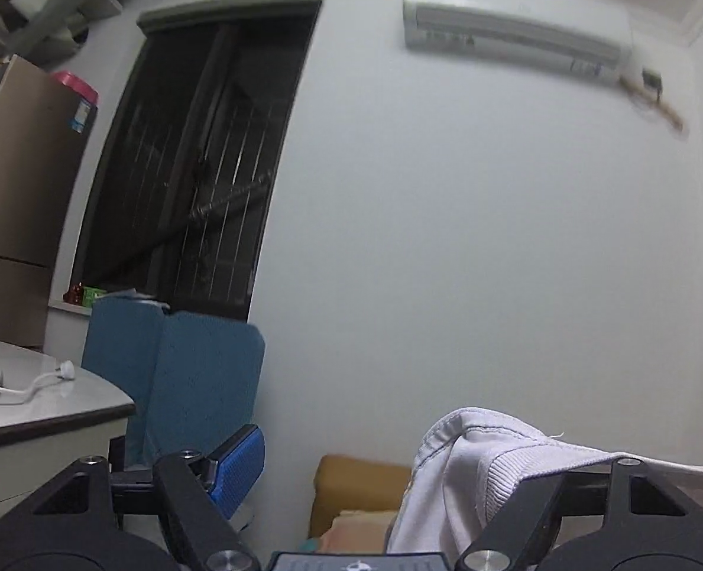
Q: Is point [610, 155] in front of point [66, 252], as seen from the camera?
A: Yes
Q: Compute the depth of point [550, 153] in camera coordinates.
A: 4.1 ft
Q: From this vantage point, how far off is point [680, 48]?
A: 4.0 ft
